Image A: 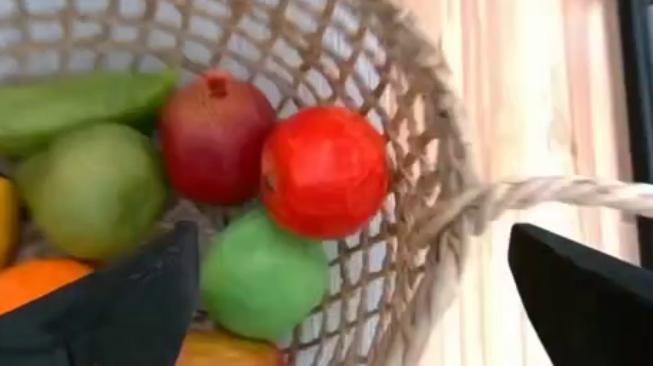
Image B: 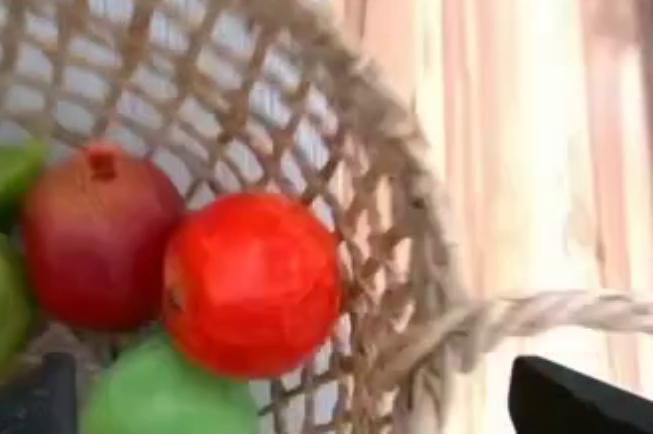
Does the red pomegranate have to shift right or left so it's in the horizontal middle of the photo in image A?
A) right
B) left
A) right
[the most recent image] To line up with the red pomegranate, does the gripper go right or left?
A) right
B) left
B) left
